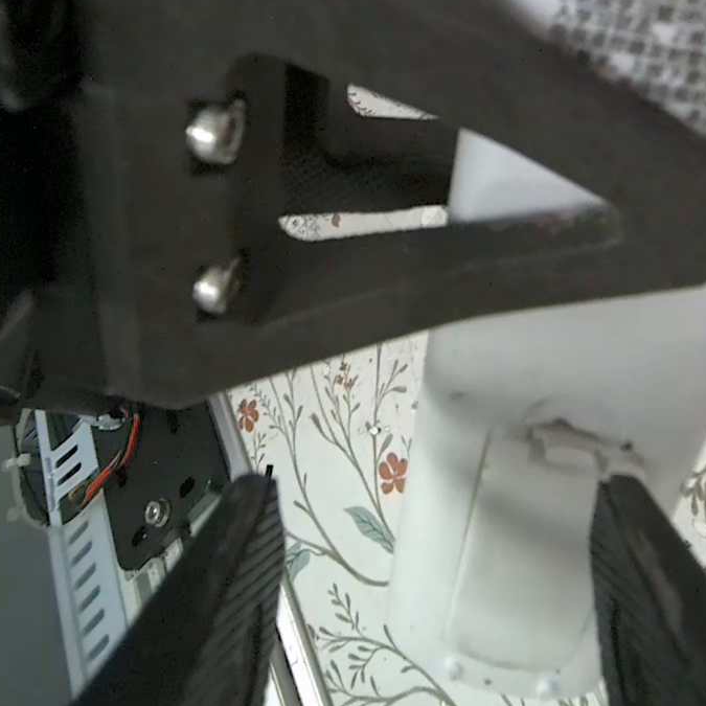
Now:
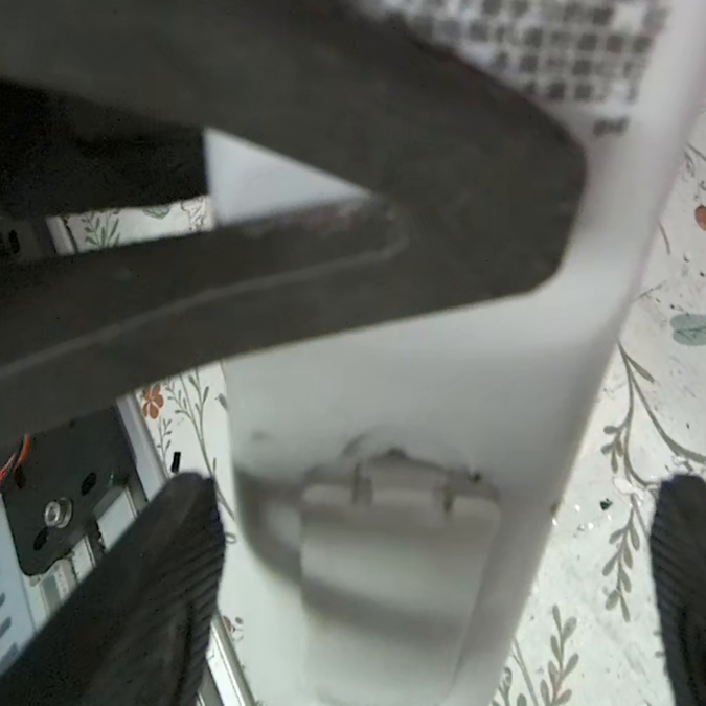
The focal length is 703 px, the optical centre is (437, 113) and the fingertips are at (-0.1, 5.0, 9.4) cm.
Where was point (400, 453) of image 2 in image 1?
[565, 423]
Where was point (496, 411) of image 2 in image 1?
[653, 388]
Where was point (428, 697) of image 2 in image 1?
[553, 658]
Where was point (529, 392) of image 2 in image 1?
[681, 374]
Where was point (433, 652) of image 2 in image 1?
[565, 613]
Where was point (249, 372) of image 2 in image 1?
[461, 337]
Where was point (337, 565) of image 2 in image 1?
[505, 514]
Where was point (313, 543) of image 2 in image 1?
[489, 490]
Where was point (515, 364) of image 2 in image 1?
[674, 349]
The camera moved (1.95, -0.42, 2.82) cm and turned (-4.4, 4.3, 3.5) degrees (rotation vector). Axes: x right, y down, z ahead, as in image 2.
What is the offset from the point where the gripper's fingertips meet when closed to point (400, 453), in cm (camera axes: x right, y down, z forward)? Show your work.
Same point in image 1: (565, 423)
Lens distortion: small
Corrected for the turn = (565, 423) rotated by (4.4, -4.3, -3.5) degrees = (524, 351)
Shift in x = 524 − 400 = 124 px
Pixels from centre = 524 − 437 = 87 px
Depth = (focal length × move right − pixels from centre × move ahead) ÷ shift = (703 × 1.95 − 87 × 2.82) ÷ 124 = (1370.85 − 245.34) ÷ 124 = 1125.51 ÷ 124 = 9.1 cm
Right of the camera ≈ -0.5 cm
Down from the camera ≈ 4.1 cm
Offset = (right, down, depth) − fingertips = (-0.5, 4.1, 9.1) − (-0.1, 5.0, 9.4) = (-0.4, -0.9, -0.3) cm
If I closed now, would that point be between the fingertips? maybe
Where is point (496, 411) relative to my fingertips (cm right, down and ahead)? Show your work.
Same point in image 1: (653, 388)
Lens distortion: small
Corrected for the turn = (653, 388) rotated by (4.4, -4.3, -3.5) degrees = (606, 311)
Shift in x = 606 − 496 = 110 px
Pixels from centre = 606 − 437 = 169 px
Depth = (focal length × move right − pixels from centre × move ahead) ÷ shift = (703 × 1.95 − 169 × 2.82) ÷ 110 = (1370.85 − 476.58) ÷ 110 = 894.27 ÷ 110 = 8.1 cm
Right of the camera ≈ 0.7 cm
Down from the camera ≈ 3.2 cm
Offset = (right, down, depth) − fingertips = (0.7, 3.2, 8.1) − (-0.1, 5.0, 9.4) = (0.8, -1.8, -1.3) cm
If I closed now, would that point be between the fingertips? no
